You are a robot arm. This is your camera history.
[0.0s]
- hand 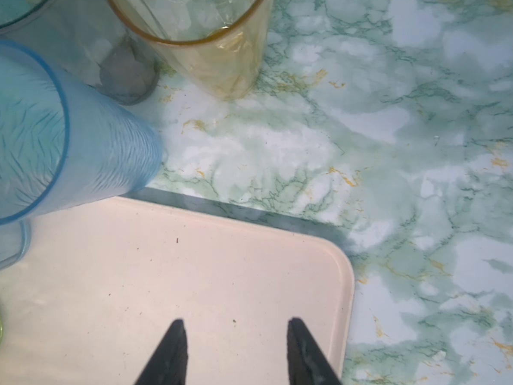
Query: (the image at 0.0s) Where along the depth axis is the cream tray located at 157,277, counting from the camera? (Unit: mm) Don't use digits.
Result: two hundred sixty-six millimetres
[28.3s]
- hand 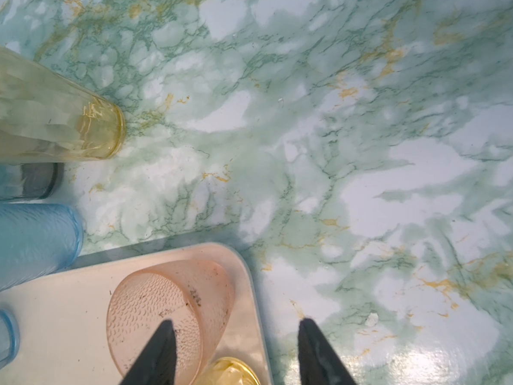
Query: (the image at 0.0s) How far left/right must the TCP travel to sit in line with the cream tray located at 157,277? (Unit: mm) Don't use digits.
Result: left by sixty-nine millimetres
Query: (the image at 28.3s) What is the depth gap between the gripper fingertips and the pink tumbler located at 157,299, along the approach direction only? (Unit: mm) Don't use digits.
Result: sixty-four millimetres
